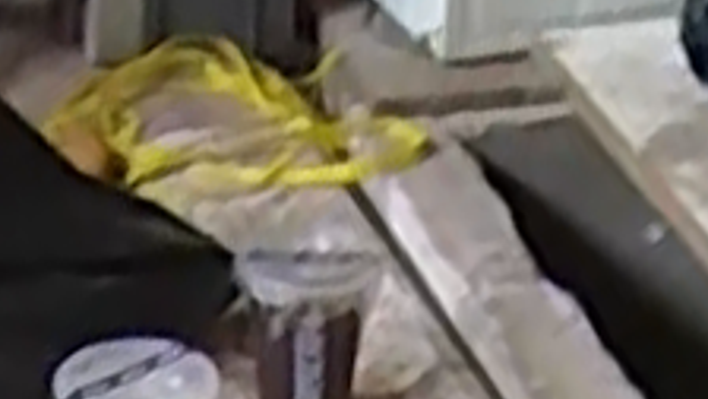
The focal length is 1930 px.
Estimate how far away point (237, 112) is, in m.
1.67
